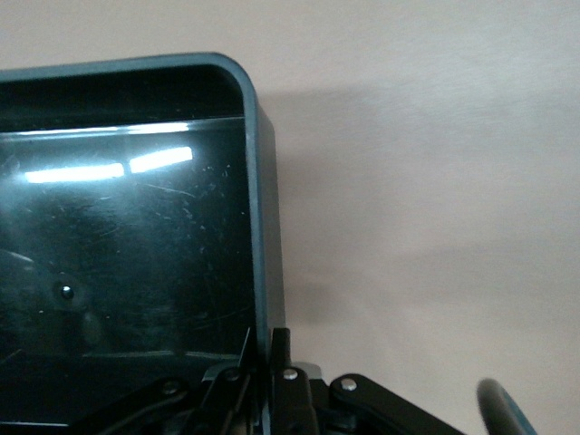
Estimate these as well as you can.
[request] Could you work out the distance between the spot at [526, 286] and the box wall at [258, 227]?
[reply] 0.197 metres
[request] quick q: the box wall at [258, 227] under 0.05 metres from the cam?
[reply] nope
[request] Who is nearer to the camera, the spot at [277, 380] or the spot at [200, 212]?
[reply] the spot at [277, 380]
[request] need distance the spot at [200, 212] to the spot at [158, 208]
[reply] 0.026 metres
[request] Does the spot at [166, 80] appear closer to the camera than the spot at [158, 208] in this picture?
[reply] yep
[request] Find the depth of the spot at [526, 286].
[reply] 0.223 metres
